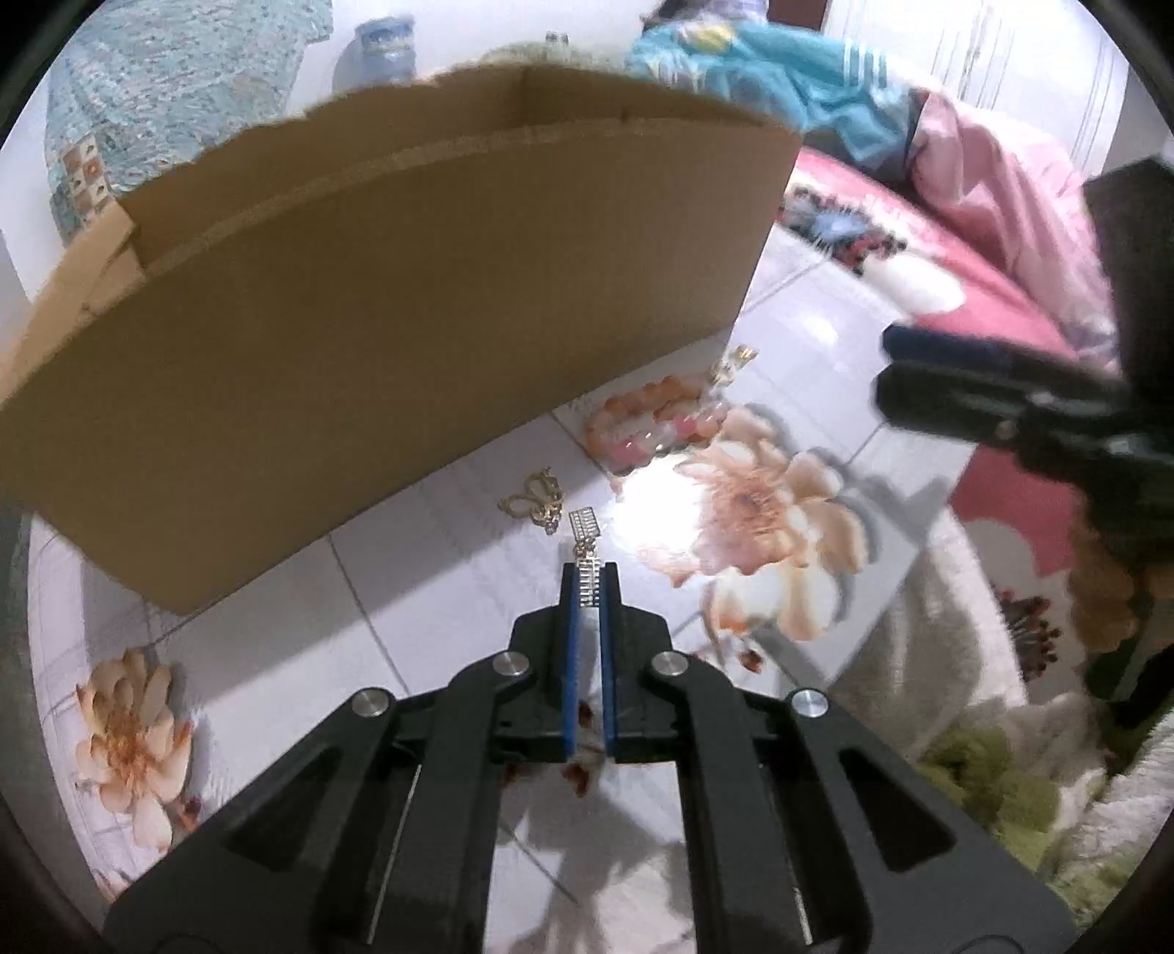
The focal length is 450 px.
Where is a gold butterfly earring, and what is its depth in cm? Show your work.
Position in the image: (533, 500)
Opposite edges: (523, 487), (558, 527)
Apparent span = √((558 − 523)² + (527 − 487)²) = 53 px
True span ≈ 1.9 cm
Depth = focal length × true span / apparent span = 450 × 1.9 / 53 = 16.1 cm
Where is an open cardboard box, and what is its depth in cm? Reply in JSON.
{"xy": [382, 309], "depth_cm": 9.6}
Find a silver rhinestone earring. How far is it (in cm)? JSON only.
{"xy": [586, 544], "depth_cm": 15.2}
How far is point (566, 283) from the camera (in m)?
0.130
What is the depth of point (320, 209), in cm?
6.6
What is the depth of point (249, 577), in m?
0.126
